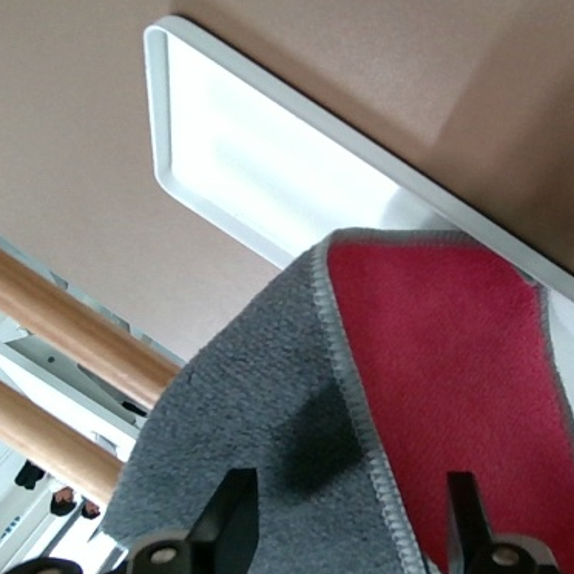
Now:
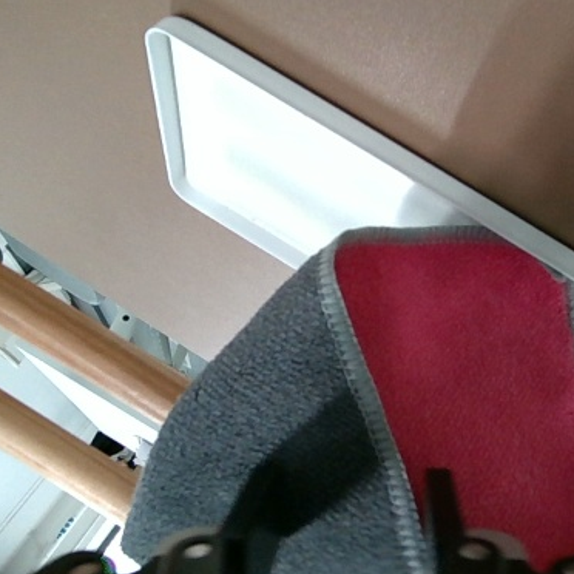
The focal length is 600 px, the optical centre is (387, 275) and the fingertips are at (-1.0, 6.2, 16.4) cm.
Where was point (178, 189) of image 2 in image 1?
[163, 182]
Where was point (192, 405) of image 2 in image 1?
[184, 387]
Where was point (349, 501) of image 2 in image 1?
[334, 487]
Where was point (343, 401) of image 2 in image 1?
[328, 391]
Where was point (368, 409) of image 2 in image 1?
[352, 400]
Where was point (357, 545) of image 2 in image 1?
[341, 528]
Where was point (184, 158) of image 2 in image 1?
[171, 153]
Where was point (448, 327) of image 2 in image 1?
[426, 325]
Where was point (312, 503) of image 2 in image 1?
[297, 487]
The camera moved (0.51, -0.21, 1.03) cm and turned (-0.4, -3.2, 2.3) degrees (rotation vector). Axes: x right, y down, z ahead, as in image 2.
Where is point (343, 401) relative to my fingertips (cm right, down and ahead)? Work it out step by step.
Match in image 1: (328, 391)
Lens distortion: small
With the camera's turn undone = (328, 391) rotated by (0.4, 3.2, -2.3) degrees = (366, 388)
Parallax in x = 366 − 343 = 23 px
Pixels from centre = 366 − 387 = -21 px
Depth = (focal length × move right − pixels from centre × move ahead) / parallax = (600 × 0.51 − (-21) × 1.03) / 23 = (306 − (-21.63)) / 23 = 327.63 / 23 = 14.2 cm
Right of the camera = (x − centre x) × depth / focal length = (343 − 387) × 14.2 / 600 = -1.0 cm
Down from the camera = (y − centre y) × depth / focal length = (401 − 275) × 14.2 / 600 = 3.0 cm
From the fingertips = (right, down, depth) − fingertips = (-1.0, 3.0, 14.2) − (-1.0, 6.2, 16.4) = (0.0, -3.2, -2.2) cm
Between the fingers? no
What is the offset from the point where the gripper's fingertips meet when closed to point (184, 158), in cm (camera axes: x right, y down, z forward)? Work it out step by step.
Match in image 1: (171, 153)
Lens distortion: small
With the camera's turn undone = (171, 153) rotated by (0.4, 3.2, -2.3) degrees = (203, 159)
Parallax in x = 203 − 184 = 19 px
Pixels from centre = 203 − 387 = -184 px
Depth = (focal length × move right − pixels from centre × move ahead) / parallax = (600 × 0.51 − (-184) × 1.03) / 19 = (306 − (-189.52)) / 19 = 495.52 / 19 = 26.1 cm
Right of the camera = (x − centre x) × depth / focal length = (184 − 387) × 26.1 / 600 = -8.8 cm
Down from the camera = (y − centre y) × depth / focal length = (158 − 275) × 26.1 / 600 = -5.1 cm
From the fingertips = (right, down, depth) − fingertips = (-8.8, -5.1, 26.1) − (-1.0, 6.2, 16.4) = (-7.8, -11.3, 9.7) cm
Between the fingers? no
